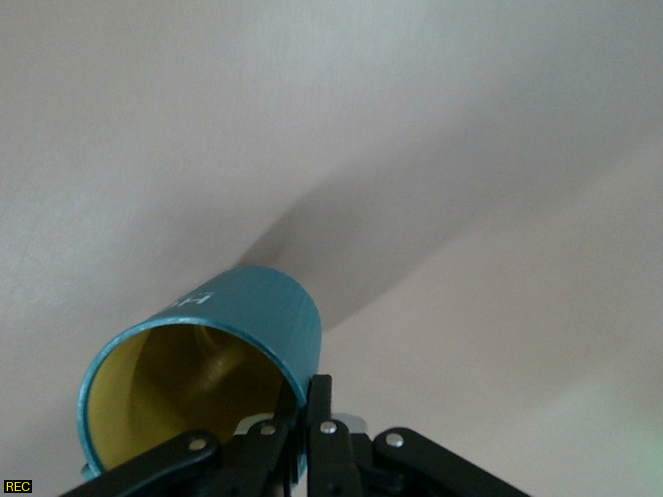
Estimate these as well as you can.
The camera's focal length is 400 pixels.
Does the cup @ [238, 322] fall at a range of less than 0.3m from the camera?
Yes
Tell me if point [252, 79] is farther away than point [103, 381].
Yes
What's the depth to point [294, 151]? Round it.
Its depth is about 0.22m.
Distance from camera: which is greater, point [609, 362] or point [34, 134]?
It would be point [609, 362].
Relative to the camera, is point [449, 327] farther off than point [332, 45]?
Yes
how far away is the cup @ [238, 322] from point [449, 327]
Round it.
approx 0.18m
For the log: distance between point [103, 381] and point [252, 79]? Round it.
I'd say 0.16m.
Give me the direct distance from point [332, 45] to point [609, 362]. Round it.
Somewhere around 0.29m.
